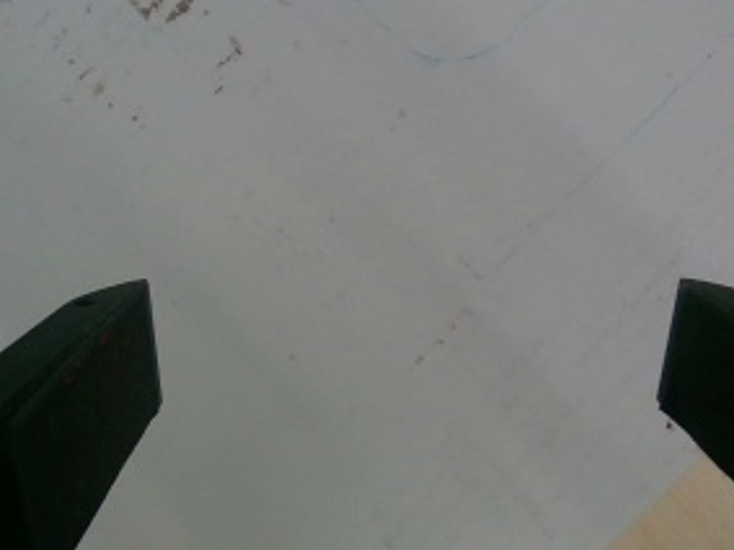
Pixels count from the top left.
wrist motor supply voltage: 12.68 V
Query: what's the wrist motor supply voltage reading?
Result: The wrist motor supply reads 12.68 V.
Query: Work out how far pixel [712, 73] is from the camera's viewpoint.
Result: Approx. 25.2 cm
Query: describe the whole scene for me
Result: Two dark gripper jaws sit open on the left and right, over a pale grey-white surface with brown specks, smudges and faint blue lines. A tan surface shows at the bottom right, and there's no object between the jaws.
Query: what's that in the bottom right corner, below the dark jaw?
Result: It's a patch of tan, wood-coloured surface past the edge of the pale sheet.
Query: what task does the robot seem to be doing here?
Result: No clear task is visible; the gripper is just open over a mostly empty surface.
